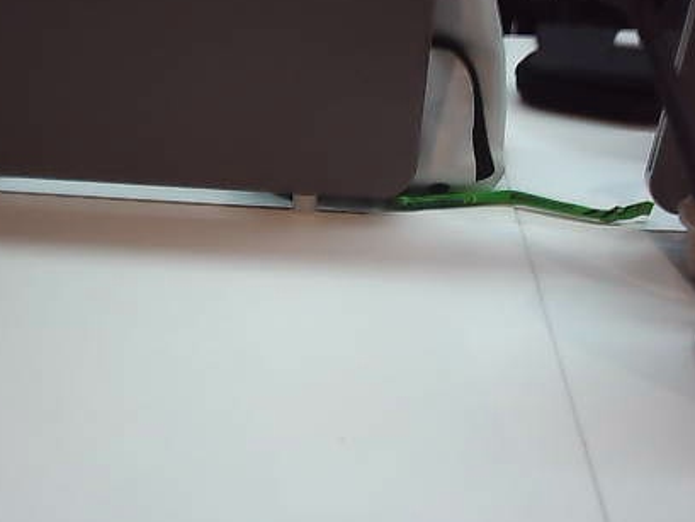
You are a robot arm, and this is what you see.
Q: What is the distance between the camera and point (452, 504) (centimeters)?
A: I'd say 43.1cm.
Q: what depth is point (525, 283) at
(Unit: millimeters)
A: Looks like 651mm.
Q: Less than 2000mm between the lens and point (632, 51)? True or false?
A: true
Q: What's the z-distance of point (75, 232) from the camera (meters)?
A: That's 0.688m.
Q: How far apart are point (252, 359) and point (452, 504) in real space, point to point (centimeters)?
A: Just about 17.6cm.
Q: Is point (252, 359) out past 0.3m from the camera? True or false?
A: true
